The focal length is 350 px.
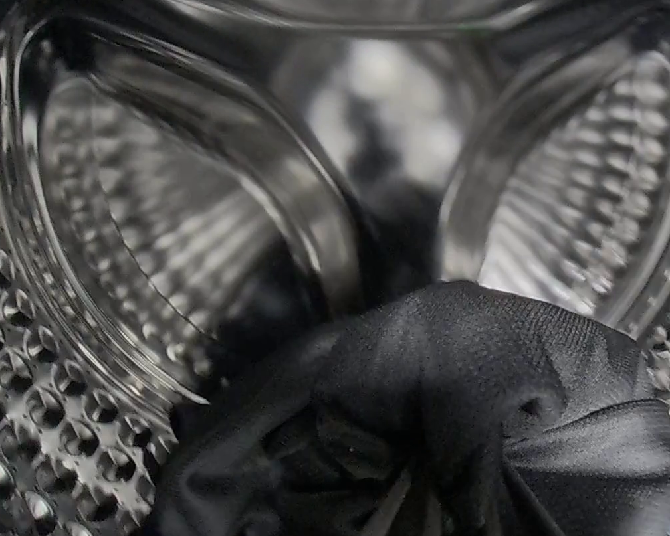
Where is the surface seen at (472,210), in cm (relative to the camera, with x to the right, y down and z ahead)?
(6.8, -3.0, 16.4)

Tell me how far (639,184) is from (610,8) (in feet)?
0.42

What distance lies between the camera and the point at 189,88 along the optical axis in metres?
0.17

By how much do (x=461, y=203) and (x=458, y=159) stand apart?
0.88 inches

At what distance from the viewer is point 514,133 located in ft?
0.49

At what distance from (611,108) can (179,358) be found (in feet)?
1.16

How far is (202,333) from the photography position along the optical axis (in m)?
0.26

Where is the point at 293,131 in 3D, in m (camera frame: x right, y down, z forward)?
(-0.022, -0.065, 0.166)

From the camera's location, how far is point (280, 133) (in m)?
0.17

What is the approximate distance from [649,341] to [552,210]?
14.0cm

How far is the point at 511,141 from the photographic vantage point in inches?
5.96

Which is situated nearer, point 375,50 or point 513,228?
point 375,50

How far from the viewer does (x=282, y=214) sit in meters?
0.19

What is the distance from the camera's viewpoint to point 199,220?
20.9 cm

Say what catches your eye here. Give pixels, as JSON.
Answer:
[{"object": "bunched dark garment", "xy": [480, 369]}]

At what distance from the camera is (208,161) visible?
7.38 inches

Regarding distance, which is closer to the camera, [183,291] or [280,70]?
[280,70]

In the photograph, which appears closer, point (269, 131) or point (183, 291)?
point (269, 131)
